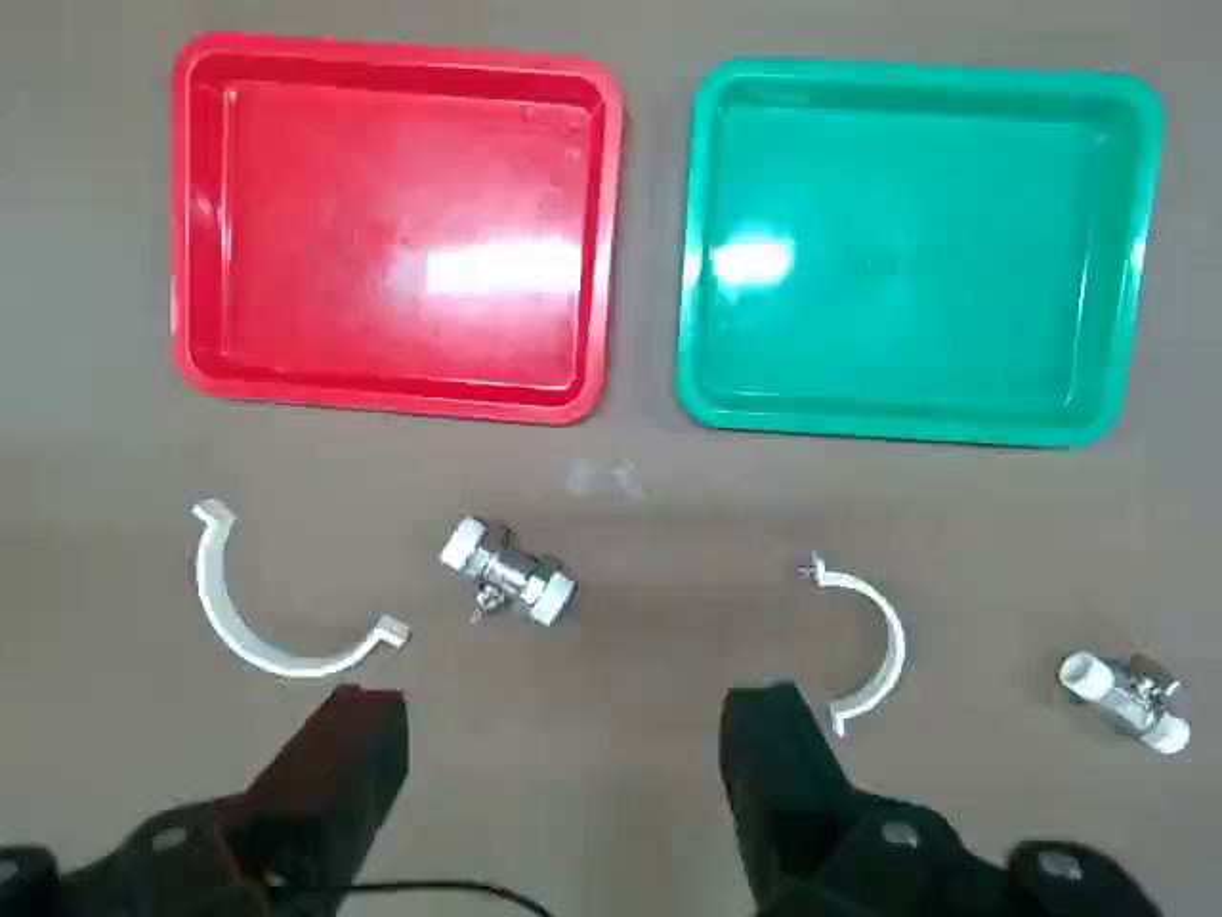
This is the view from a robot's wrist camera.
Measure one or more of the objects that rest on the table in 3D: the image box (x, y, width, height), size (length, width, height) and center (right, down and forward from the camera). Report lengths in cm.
green tray: [678, 59, 483, 388]; [32.9, 26.7, 2.9]; [22.1, -14.9, 55.0] cm
metal valve: [439, 516, 138, 111]; [10.2, 7.3, 4.2]; [-8.6, 9.6, 58.8] cm
red tray: [172, 34, 452, 390]; [33.2, 26.5, 2.5]; [-16.5, -17.1, 56.6] cm
white curved plastic clip: [800, 554, 107, 183]; [15.3, 6.9, 1.9]; [20.0, 14.6, 59.3] cm

